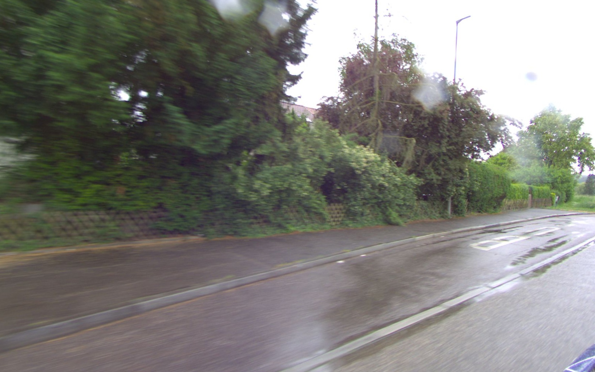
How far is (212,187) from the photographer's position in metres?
7.80

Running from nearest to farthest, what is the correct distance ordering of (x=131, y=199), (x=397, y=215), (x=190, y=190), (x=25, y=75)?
(x=25, y=75), (x=131, y=199), (x=190, y=190), (x=397, y=215)

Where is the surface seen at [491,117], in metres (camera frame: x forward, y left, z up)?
(13.65, -7.21, 2.44)

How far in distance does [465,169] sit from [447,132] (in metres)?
2.86

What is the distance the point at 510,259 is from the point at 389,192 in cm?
481

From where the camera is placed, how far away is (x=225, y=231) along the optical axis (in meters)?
8.24

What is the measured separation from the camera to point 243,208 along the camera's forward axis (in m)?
8.49

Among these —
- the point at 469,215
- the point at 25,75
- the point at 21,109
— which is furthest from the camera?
the point at 469,215

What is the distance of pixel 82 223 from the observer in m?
6.43

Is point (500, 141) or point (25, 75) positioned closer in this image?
point (25, 75)

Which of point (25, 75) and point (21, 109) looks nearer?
point (25, 75)

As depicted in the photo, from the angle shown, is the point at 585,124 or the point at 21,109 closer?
the point at 21,109

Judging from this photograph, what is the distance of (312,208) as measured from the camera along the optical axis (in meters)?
10.0

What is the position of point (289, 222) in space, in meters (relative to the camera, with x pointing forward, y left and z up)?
(9.41, 0.21, -0.93)

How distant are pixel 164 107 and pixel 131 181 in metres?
1.61

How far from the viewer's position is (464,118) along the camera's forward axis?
15340 mm

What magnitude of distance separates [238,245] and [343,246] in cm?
225

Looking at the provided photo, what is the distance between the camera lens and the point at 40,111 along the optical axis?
5.27m

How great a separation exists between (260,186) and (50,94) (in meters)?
4.28

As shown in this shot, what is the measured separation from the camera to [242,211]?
8.58m

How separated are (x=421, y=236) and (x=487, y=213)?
10.4 meters

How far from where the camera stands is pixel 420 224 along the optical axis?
12.2m

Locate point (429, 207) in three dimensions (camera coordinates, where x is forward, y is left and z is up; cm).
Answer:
(1472, -531, -83)
